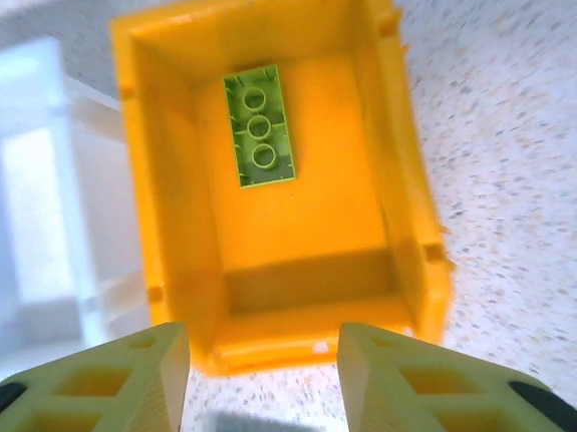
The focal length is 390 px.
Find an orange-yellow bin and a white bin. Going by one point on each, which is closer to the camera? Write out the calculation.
Orange-yellow bin: pixel (401, 202), depth ≈ 16.1 cm
White bin: pixel (35, 212), depth ≈ 26.3 cm
Compare the depths: 16.1 < 26.3
Closer to the camera: orange-yellow bin
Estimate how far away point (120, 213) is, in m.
0.205
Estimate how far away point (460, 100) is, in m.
0.219
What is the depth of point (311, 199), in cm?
23.0
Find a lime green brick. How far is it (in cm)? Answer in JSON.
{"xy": [260, 138], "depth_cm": 21.3}
